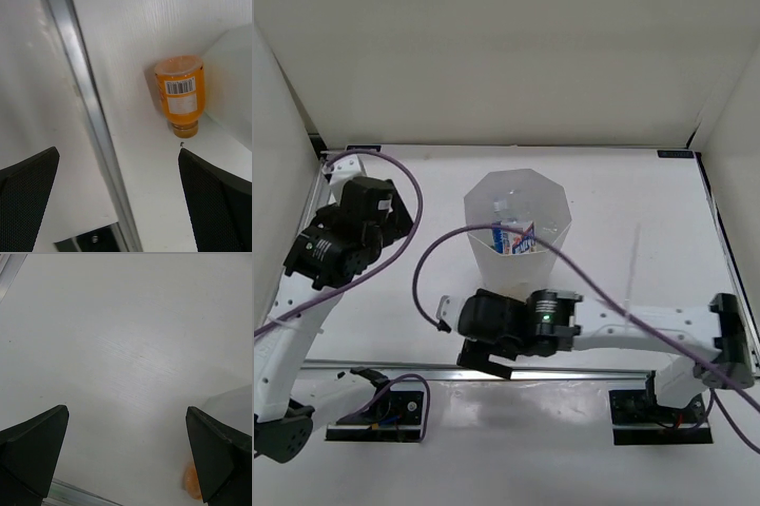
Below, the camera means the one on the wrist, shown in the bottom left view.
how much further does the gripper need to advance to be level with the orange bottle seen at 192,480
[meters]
Roughly 0.042 meters ahead of the tips.

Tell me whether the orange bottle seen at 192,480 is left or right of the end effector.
Easy: right.

